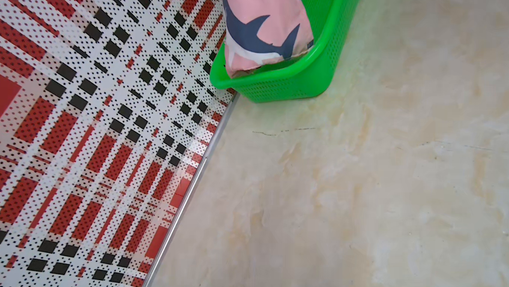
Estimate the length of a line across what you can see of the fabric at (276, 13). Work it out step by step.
Actual size: about 12.6 cm
Edge pixels: (225, 16), (306, 12)
Size in the image = sqrt((306 - 225)^2 + (16 - 12)^2) = 81 px
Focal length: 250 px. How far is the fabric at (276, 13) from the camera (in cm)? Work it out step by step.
Depth = focal length * actual size / size in the image = 250 * 12.6 / 81 = 38.9 cm
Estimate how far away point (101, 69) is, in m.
0.45
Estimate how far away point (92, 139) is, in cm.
45.9
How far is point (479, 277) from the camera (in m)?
0.23
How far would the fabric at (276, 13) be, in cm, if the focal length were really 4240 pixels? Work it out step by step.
Depth = focal length * actual size / size in the image = 4240 * 12.6 / 81 = 659.6 cm
